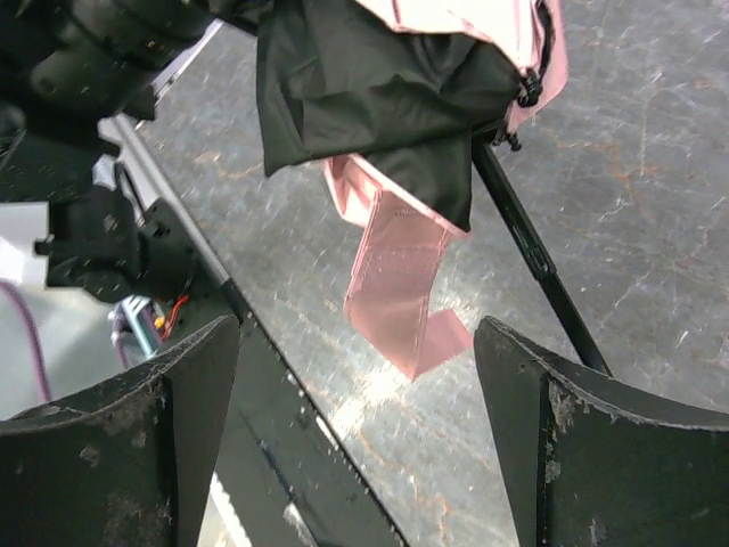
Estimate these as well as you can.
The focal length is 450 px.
**Question:** Which way should I jog the tool to line it up with the pink fabric seen at [406, 238], left or right?
**Answer:** Right

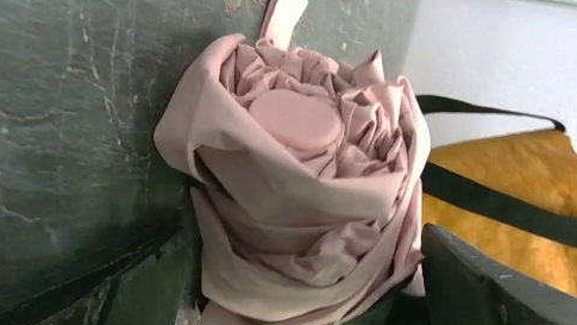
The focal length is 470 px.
**Question:** Which way should I jog the tool to line it up with the closing strap seen at [447, 186], left or right?
**Answer:** Right

